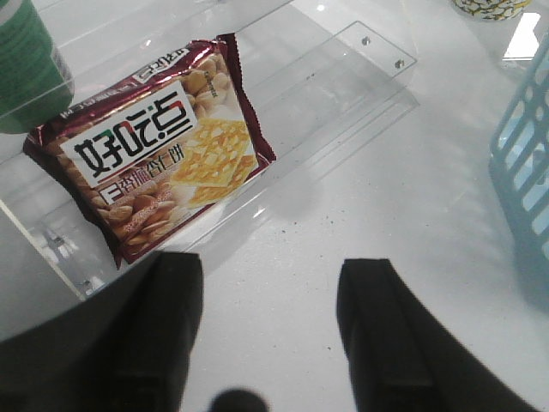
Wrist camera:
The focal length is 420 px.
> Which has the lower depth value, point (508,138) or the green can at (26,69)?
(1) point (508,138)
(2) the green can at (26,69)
2
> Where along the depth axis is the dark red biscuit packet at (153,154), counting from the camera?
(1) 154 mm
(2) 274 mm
2
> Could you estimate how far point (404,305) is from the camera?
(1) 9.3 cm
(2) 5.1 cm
1
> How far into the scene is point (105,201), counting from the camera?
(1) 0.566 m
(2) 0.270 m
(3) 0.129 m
2
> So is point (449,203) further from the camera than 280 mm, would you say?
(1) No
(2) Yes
2
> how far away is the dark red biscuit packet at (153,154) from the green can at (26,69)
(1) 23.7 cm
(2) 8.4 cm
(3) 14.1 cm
2
